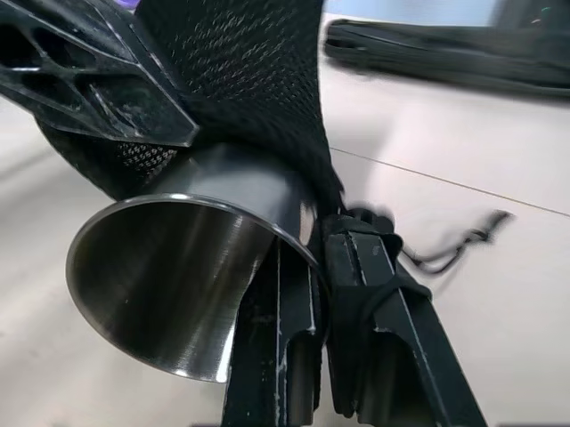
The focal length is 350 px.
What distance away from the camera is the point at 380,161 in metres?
0.232

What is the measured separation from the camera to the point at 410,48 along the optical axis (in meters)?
0.316

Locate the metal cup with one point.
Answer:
[170, 277]

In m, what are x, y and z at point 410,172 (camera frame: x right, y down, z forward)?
(0.083, -0.025, 0.223)

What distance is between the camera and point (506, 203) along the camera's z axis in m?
0.196

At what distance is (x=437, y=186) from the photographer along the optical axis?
210 mm

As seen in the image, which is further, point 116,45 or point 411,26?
point 411,26

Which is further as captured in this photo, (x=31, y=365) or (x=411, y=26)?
(x=411, y=26)

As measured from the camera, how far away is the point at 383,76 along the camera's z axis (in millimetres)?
352

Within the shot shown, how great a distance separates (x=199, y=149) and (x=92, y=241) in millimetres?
29

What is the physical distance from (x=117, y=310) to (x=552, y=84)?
376 mm

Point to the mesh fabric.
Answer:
(241, 71)

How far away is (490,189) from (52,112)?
0.719 feet

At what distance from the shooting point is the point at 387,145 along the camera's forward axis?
0.816 feet

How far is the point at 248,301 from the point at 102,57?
5.2 centimetres

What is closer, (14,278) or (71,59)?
(71,59)

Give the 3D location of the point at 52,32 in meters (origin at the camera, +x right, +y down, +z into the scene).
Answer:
(-0.040, -0.031, 0.060)

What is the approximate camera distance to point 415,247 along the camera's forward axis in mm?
169

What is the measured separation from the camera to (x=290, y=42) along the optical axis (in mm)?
120
